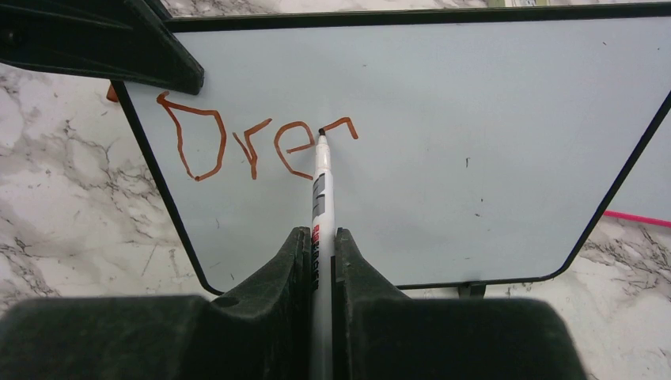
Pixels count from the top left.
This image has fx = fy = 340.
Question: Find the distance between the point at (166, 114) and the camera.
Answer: 0.191m

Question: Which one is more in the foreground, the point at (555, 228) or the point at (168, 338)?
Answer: The point at (168, 338)

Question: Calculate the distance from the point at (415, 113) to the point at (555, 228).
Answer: 0.150m

